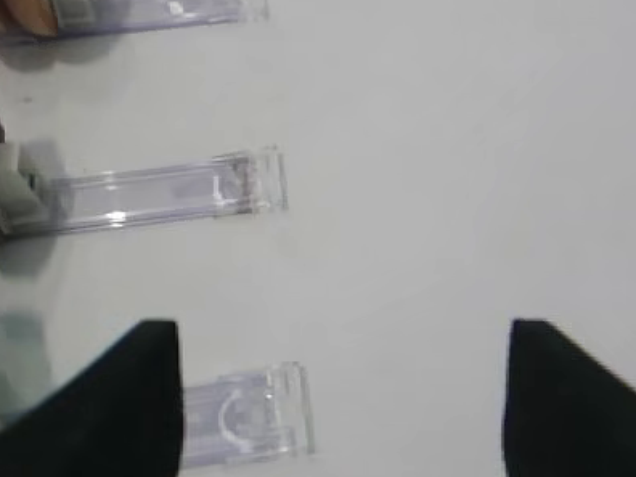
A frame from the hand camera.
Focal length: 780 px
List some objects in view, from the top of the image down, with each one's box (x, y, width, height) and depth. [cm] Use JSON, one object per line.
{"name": "clear plastic rail", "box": [8, 148, 279, 88], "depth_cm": 41.4}
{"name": "clear plastic rail", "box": [181, 363, 134, 106], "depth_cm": 33.7}

